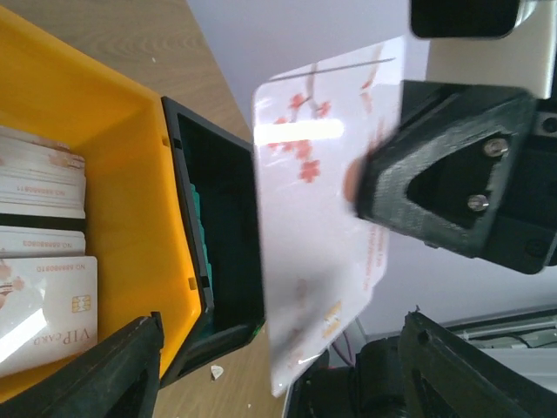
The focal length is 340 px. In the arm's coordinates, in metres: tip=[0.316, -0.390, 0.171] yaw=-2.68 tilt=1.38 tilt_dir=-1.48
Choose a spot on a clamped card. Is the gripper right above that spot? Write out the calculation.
Clamped card: at (324, 113)
Going straight down, the gripper lands at: (279, 335)
Offset right in the image ≈ -0.041 m, ignoring height (the point only appears right of the landing spot because of the viewpoint)
Offset up in the image ≈ 0.027 m
Image right, in the arm's axes = (cos(yaw), sin(yaw)) = (cos(-2.68), sin(-2.68)) = (-0.895, -0.445)
Image up, in the arm's axes = (-sin(yaw), cos(yaw)) = (0.445, -0.895)
Move = offset right × image right + offset up × image up = -0.041 × (-0.895, -0.445) + 0.027 × (0.445, -0.895) = (0.049, -0.006) m
Target = tip + move = (0.316, -0.390) + (0.049, -0.006) = (0.365, -0.396) m
Distance to move = √(0.049² + (-0.006)²) = 0.049 m
Lined up (within 0.02 m)? 0.049 ≥ 0.02, so no
